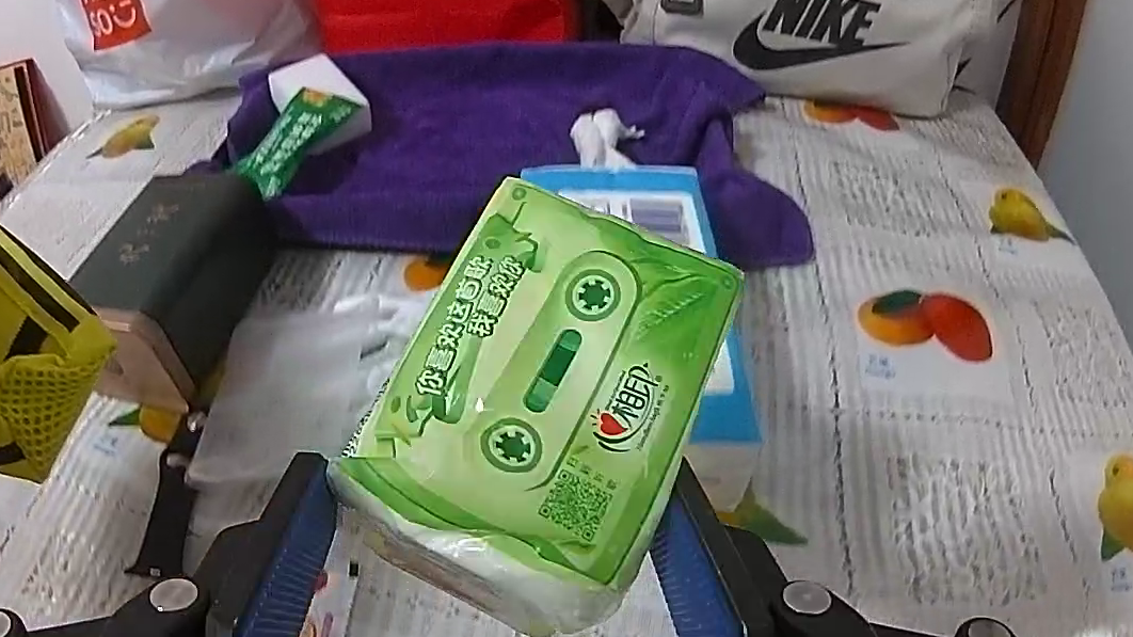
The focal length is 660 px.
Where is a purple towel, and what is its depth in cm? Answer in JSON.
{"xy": [462, 121], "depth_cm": 47.2}
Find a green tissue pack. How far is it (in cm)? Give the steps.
Position in the image: (509, 467)
Opposite edges: (414, 334), (674, 474)
Apparent span = √((674 − 414)² + (474 − 334)²) = 295 px
Physical span ≈ 5.2 cm
Depth = focal length × physical span / apparent span = 660 × 5.2 / 295 = 11.6 cm
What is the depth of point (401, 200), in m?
0.350
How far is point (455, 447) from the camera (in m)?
0.109
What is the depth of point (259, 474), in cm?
27.6
